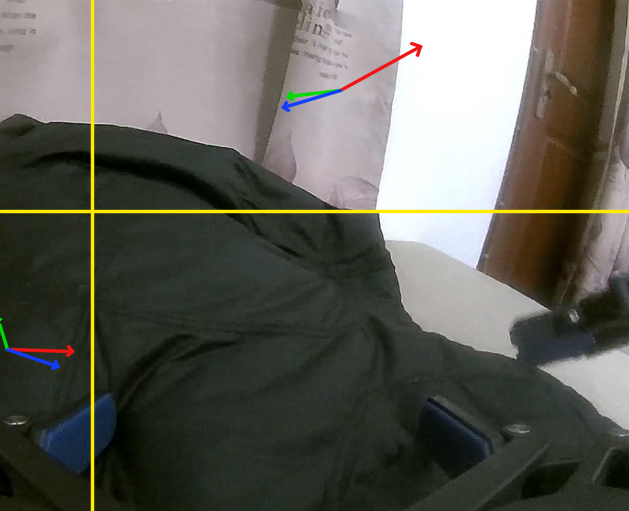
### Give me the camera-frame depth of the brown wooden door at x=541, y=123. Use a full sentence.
The depth of the brown wooden door at x=541, y=123 is 1.054 metres.

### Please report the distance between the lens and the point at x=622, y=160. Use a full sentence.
From the viewpoint of this photo, the point at x=622, y=160 is 1.153 metres away.

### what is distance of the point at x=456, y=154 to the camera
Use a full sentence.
The point at x=456, y=154 appears at a camera distance of 0.899 metres.

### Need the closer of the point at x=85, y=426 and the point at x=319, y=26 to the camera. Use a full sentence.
In the depth comparison of the point at x=85, y=426 and the point at x=319, y=26, the closer one is the point at x=85, y=426.

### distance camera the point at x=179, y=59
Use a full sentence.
The distance from the camera to the point at x=179, y=59 is 0.496 metres.

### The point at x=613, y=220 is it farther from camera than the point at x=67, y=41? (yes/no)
Yes

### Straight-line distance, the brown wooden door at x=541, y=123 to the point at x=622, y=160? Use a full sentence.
Going straight from the brown wooden door at x=541, y=123 to the point at x=622, y=160 covers 0.371 metres.

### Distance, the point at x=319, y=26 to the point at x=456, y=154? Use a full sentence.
distance from the point at x=319, y=26 to the point at x=456, y=154 is roughly 0.480 metres

